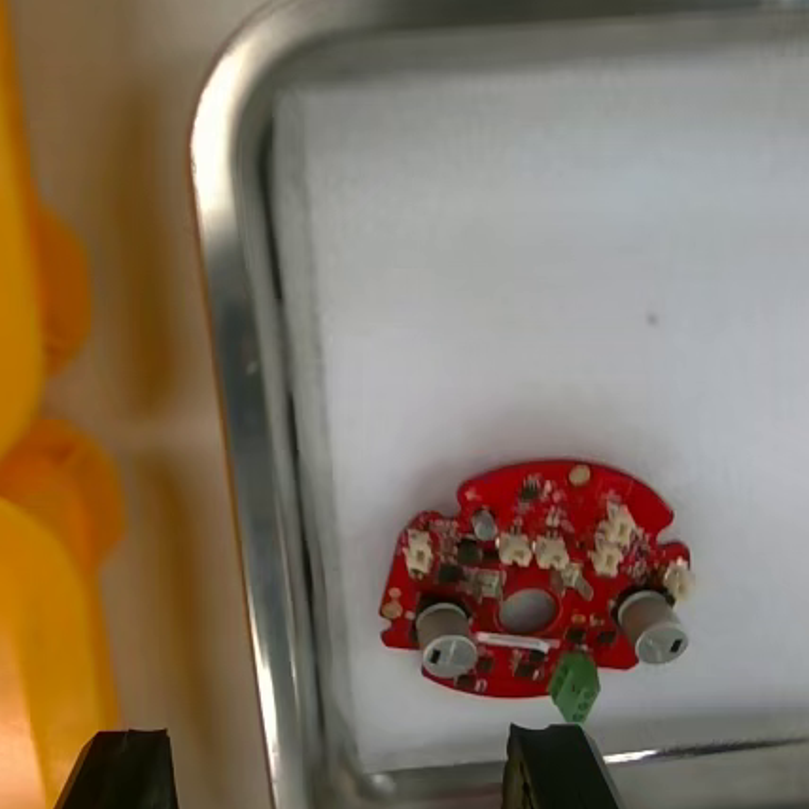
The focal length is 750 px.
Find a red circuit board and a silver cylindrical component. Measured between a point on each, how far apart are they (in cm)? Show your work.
Red circuit board: at (585, 539), depth ~ 22.0 cm
Silver cylindrical component: at (651, 628), depth ~ 21.6 cm
Offset in the image plane ~ 3.2 cm
Depth offset = 22.0 - 21.6 = 0.4 cm
Total distance = sqrt(offset in the image plane**2 + depth offset**2) = sqrt(3.2**2 + 0.4**2) = 3.2 cm
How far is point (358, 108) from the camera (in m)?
0.19
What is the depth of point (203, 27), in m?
0.19
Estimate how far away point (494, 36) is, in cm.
17.2
